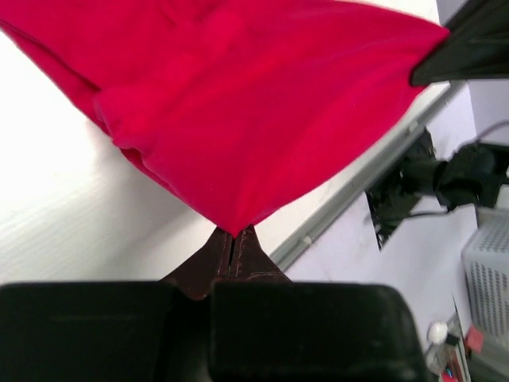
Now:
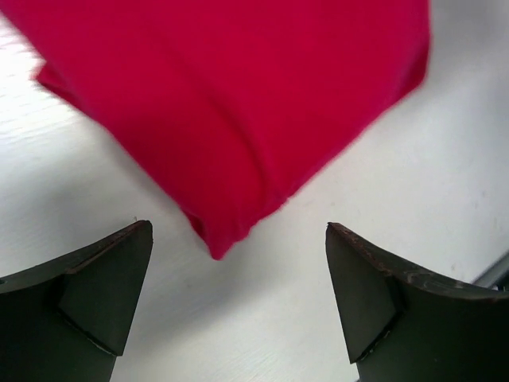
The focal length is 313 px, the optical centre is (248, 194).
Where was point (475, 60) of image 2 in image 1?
out of view
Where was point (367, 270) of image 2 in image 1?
on the gripper
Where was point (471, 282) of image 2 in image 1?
[341, 188]
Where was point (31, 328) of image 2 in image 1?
on the gripper
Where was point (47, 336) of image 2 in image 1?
on the gripper
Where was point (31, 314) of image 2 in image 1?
on the gripper
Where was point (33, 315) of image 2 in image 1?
on the gripper
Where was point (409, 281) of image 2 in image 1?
on the gripper
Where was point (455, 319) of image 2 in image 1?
on the gripper
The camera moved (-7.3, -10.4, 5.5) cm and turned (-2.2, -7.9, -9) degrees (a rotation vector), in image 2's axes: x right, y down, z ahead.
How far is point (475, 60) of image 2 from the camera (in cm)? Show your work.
Same point in image 1: out of view, so can't triangulate
Estimated depth ≈ 28.4 cm
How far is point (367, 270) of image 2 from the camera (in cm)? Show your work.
Same point in image 1: it moves with the camera, so can't triangulate
Estimated depth ≈ 9.7 cm
